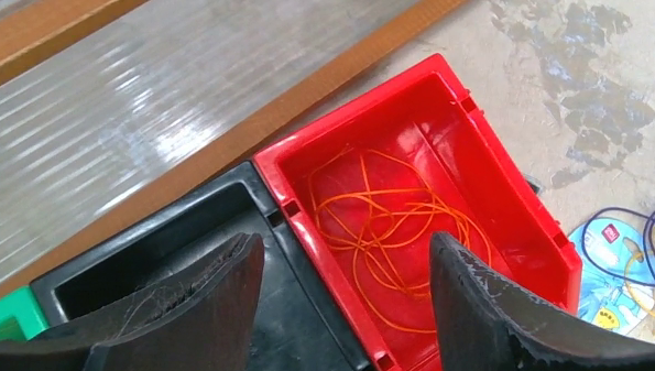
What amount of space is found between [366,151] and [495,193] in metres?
0.10

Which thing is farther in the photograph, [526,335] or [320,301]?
[320,301]

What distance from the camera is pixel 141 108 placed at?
1.124ft

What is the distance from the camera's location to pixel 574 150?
1.164ft

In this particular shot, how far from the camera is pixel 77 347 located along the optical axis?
0.06 m

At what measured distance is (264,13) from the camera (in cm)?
36.0

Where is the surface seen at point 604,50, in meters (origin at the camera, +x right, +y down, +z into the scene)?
(0.233, -0.114, 0.372)

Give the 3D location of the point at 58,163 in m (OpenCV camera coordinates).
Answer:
(-0.180, -0.015, 0.333)

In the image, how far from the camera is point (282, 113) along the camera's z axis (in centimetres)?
32.3

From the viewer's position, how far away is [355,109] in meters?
0.25

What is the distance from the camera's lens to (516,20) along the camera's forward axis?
0.37 meters

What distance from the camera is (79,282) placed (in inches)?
9.64

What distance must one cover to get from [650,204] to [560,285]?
155mm

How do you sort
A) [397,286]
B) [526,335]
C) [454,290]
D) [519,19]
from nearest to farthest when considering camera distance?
[526,335] → [454,290] → [397,286] → [519,19]

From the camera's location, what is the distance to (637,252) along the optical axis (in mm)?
341

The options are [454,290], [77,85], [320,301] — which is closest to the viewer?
[454,290]

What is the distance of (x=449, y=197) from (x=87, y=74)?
27.0 centimetres

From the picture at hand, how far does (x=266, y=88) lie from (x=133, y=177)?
0.11 metres

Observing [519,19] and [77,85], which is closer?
[77,85]

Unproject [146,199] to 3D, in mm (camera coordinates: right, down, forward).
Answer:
(-113, 9, 308)

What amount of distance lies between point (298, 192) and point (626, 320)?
25.7 cm

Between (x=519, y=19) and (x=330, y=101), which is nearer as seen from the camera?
(x=330, y=101)

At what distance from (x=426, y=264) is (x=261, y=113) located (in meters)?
0.15
